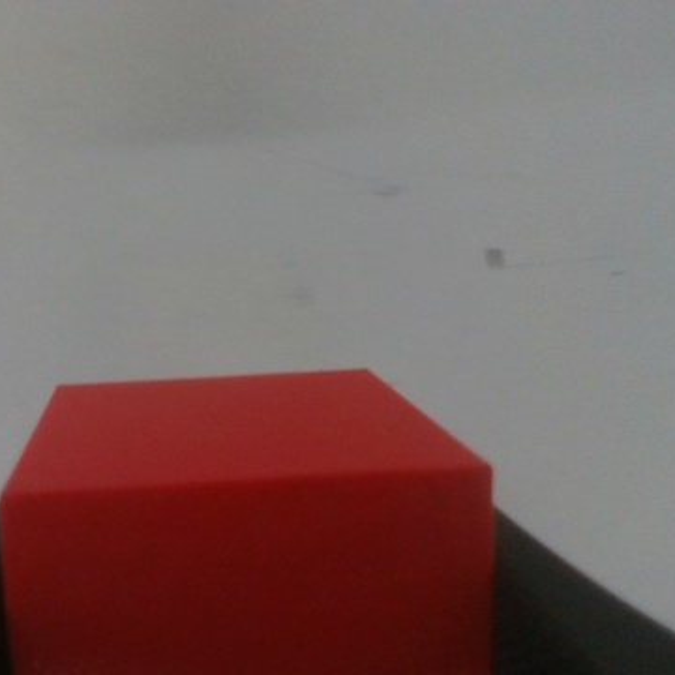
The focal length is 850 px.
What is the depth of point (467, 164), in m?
0.222
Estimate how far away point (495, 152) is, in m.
0.222
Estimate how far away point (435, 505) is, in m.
0.105
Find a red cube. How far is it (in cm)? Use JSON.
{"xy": [248, 514], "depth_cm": 9.4}
